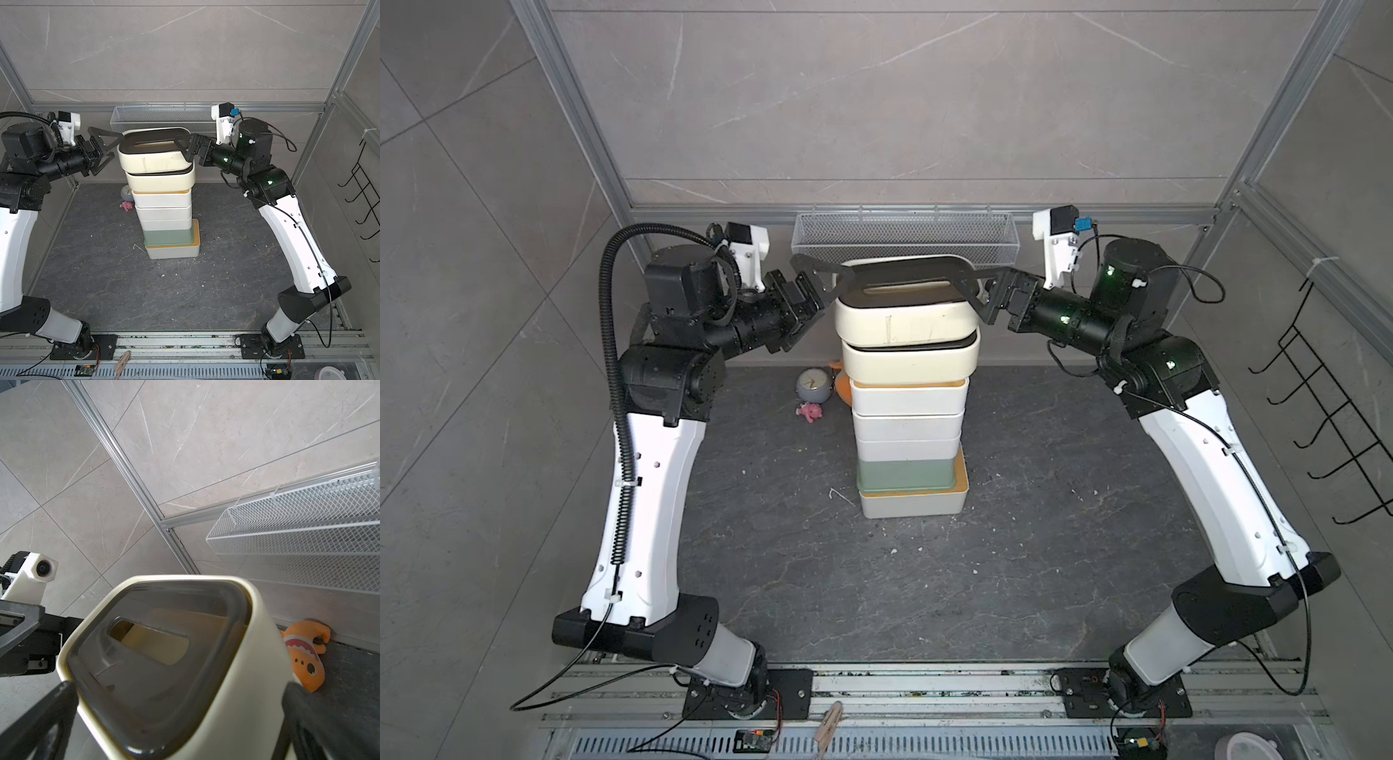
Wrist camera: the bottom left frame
Relative to my fingers, the top cream box at (219, 676) is on my right.
